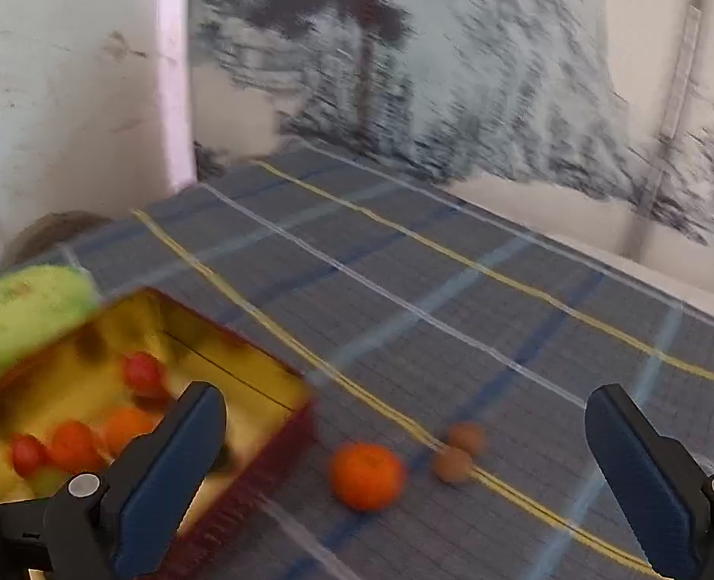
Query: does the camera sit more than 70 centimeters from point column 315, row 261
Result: no
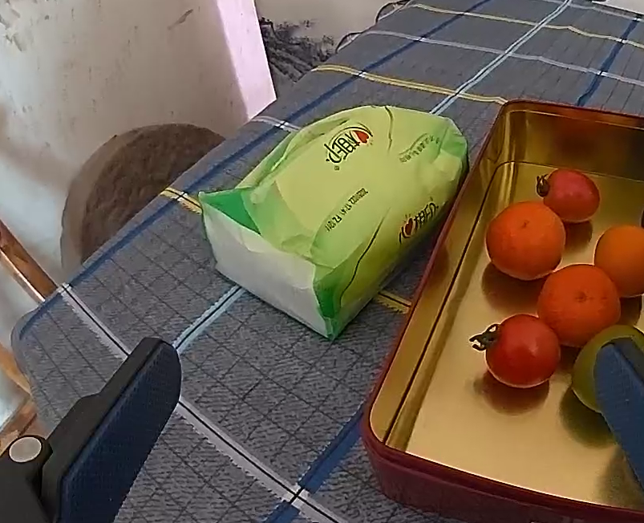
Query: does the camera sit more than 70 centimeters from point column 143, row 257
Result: no
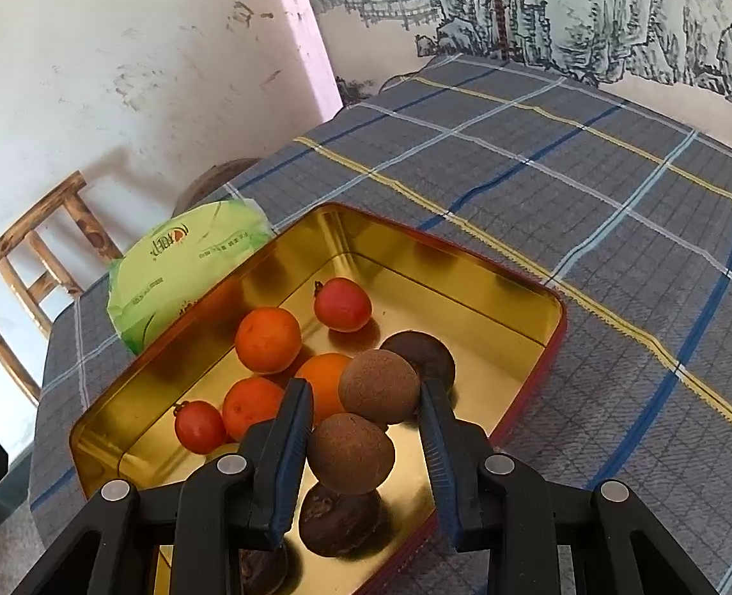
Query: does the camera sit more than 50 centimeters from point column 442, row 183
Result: no
